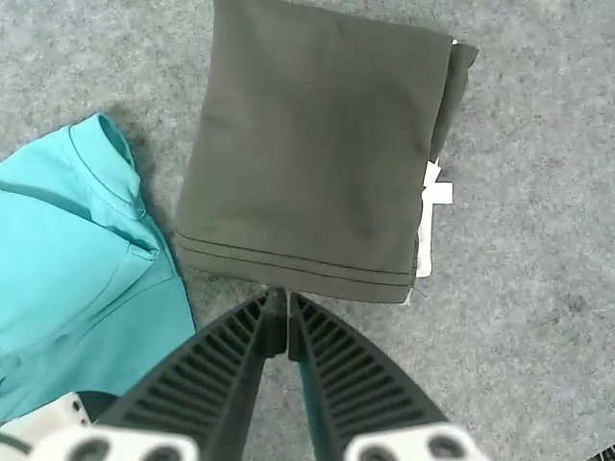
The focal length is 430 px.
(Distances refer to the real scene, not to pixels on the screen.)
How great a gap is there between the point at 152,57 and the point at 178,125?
1.92 inches

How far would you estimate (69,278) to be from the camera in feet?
0.895

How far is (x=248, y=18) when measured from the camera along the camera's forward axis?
25.2cm

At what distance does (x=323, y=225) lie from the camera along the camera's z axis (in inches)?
10.04

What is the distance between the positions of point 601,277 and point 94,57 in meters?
0.380

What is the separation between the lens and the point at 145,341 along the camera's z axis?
28.8cm

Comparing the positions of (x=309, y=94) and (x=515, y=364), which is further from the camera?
(x=515, y=364)

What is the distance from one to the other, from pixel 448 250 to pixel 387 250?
0.222ft

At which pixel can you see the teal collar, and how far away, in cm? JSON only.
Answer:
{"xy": [107, 181], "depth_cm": 26.3}

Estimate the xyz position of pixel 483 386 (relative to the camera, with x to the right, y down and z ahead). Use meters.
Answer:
(0.116, 0.108, 0.301)

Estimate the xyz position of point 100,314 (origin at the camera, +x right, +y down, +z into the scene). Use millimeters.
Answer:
(-142, 55, 287)

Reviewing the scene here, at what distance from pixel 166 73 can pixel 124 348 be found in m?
0.185

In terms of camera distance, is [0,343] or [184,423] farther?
[0,343]

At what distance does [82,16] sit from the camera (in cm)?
28.9

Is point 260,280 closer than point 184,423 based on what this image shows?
No

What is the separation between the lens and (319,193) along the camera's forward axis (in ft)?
0.840

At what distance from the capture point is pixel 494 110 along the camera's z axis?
30.5 centimetres

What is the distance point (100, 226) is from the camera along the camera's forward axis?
26.8 centimetres
